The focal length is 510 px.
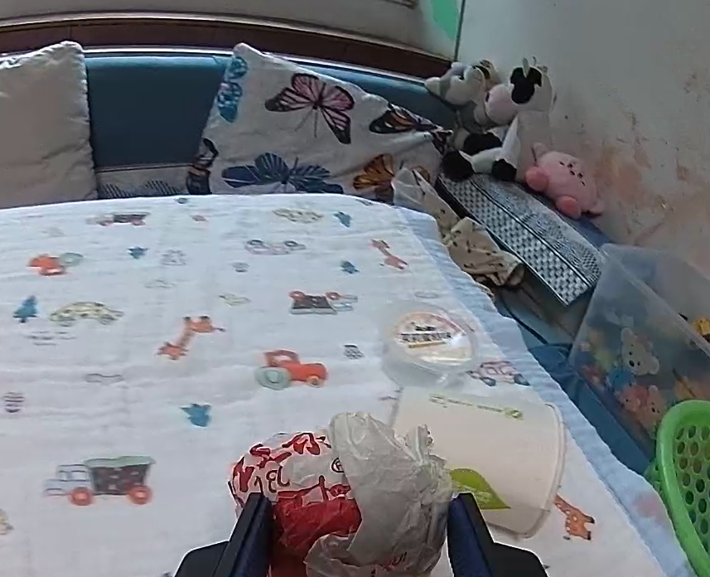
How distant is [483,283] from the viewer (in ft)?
3.729

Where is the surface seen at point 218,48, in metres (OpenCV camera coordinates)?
(-0.389, -0.714, 1.341)

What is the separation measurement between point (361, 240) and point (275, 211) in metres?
0.092

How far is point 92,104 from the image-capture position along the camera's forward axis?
38.60 inches

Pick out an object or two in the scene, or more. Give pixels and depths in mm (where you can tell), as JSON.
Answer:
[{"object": "crumpled red-and-white wrapper", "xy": [346, 528], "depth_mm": 105}, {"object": "white paper cup", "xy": [487, 458], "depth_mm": 217}, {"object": "clear lidded tub", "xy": [431, 346]}]

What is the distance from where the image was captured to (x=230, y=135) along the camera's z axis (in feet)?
3.522

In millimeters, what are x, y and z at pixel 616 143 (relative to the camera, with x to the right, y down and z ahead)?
(650, -392, 1136)

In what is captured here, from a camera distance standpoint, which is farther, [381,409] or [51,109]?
[51,109]

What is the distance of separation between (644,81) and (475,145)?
0.495 meters

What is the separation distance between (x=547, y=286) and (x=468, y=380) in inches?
30.58

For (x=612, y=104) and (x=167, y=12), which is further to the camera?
(x=167, y=12)

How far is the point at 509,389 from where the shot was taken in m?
0.348

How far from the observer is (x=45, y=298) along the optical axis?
1.039 feet

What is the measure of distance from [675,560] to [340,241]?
1.262 feet

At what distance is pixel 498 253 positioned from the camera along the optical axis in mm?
1133

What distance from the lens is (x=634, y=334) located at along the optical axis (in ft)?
2.664

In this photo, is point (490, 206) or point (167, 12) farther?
point (167, 12)

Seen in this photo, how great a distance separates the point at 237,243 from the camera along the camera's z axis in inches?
17.27
